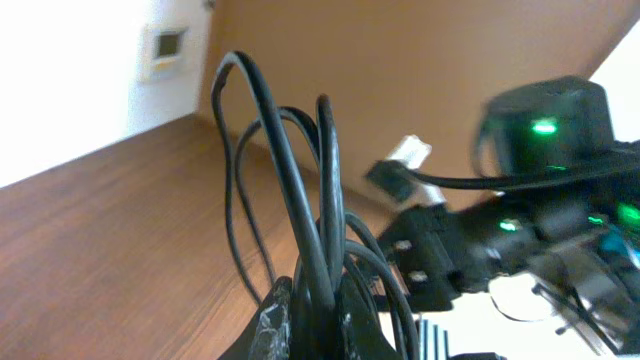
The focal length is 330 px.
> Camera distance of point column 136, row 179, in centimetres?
65.8 centimetres
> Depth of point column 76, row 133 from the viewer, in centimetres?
62.6 centimetres
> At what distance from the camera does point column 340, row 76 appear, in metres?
0.818 metres
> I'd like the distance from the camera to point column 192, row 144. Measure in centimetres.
83.9 centimetres
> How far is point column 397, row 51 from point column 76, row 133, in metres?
0.698 metres
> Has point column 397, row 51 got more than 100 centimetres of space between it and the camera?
No
